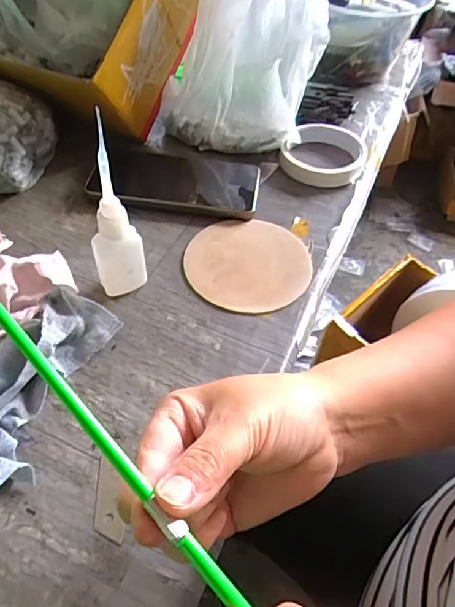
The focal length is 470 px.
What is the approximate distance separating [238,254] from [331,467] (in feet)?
0.715

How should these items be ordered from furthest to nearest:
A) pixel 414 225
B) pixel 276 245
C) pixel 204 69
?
pixel 414 225 → pixel 204 69 → pixel 276 245

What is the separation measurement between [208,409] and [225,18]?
39.4 cm

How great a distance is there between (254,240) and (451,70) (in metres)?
1.262

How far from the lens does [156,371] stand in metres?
0.334

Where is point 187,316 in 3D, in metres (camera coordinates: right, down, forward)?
(-0.031, 0.010, 0.365)

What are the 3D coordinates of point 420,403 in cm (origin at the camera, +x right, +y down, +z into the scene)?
(10.6, 5.5, 26.2)

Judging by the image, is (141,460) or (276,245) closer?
(141,460)

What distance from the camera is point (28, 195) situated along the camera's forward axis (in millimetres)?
443

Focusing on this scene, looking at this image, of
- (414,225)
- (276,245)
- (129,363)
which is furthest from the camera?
(414,225)

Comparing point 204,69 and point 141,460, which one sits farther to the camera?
point 204,69

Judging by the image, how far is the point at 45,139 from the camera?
0.462 metres

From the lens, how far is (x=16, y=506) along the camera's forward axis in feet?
0.886

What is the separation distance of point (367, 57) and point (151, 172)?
0.286m

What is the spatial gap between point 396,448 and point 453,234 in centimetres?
135.8

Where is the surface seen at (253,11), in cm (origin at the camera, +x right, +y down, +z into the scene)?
(2.4, -27.7, 45.0)

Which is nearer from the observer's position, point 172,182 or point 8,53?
point 8,53

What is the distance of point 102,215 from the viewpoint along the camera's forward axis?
320 mm

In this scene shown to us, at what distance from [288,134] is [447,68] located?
113.9 centimetres

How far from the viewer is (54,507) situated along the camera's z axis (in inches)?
10.67

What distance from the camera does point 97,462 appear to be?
0.953 ft

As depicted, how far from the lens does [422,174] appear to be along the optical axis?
1.456m

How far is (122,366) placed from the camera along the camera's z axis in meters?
0.334
